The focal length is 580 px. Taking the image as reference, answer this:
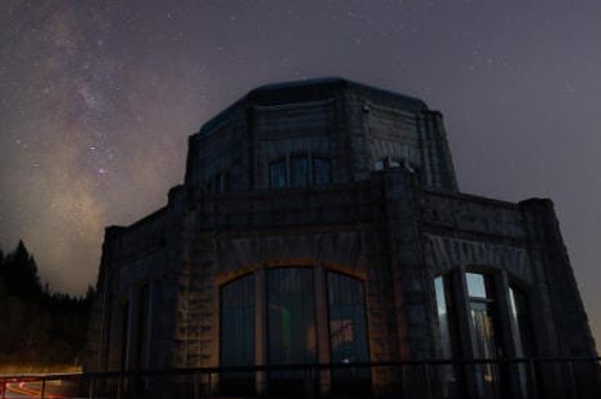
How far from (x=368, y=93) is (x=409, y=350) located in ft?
44.2

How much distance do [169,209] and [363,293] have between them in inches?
256

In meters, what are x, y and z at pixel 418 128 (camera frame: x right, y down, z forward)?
(5.28, -3.28, 27.17)

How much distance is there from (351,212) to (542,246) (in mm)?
6803

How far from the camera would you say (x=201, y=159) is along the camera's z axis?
2735 cm

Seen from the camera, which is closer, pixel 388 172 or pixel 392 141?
pixel 388 172

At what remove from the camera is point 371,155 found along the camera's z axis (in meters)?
25.1

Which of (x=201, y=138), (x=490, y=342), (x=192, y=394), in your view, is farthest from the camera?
(x=201, y=138)

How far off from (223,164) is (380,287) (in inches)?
449

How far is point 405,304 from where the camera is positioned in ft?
54.4

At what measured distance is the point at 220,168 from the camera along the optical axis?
26.3m

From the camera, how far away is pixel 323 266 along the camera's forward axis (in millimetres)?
17761

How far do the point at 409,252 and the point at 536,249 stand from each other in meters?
5.64

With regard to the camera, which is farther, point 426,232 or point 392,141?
point 392,141

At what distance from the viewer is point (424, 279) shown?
16881 mm

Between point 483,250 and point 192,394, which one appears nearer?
point 192,394

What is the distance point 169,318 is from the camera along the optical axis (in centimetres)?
1716

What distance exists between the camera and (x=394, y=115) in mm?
26827

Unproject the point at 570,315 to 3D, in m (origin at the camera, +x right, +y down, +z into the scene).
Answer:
(8.22, 3.53, 19.68)

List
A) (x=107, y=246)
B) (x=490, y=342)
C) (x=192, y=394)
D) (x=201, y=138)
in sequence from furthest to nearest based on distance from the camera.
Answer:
(x=201, y=138) → (x=107, y=246) → (x=490, y=342) → (x=192, y=394)

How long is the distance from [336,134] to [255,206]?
791 centimetres

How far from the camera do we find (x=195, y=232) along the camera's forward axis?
18132 mm

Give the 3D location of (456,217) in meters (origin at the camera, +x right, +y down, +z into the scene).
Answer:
(4.79, 0.53, 19.06)
